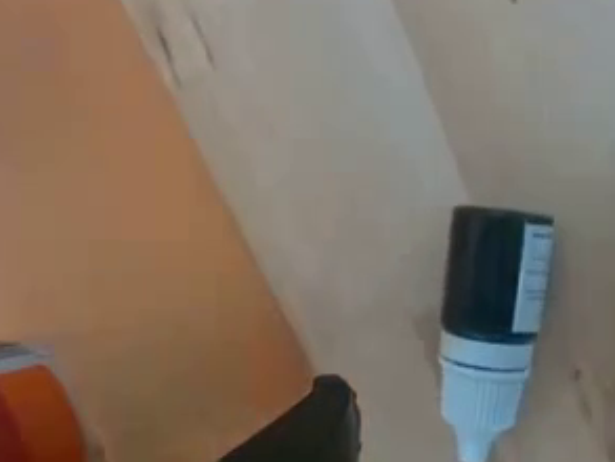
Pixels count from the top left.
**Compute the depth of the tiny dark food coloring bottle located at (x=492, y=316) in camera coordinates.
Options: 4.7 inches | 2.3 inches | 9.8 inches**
4.7 inches

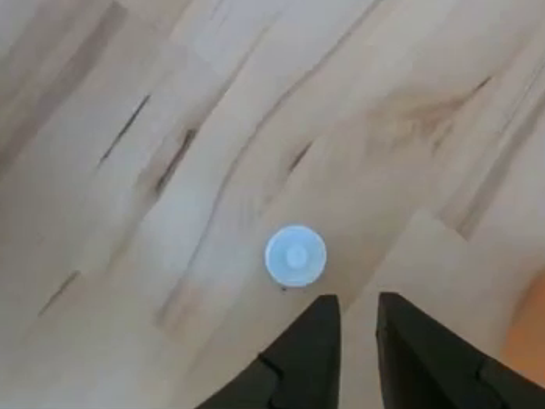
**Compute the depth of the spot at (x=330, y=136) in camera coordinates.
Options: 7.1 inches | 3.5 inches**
7.1 inches

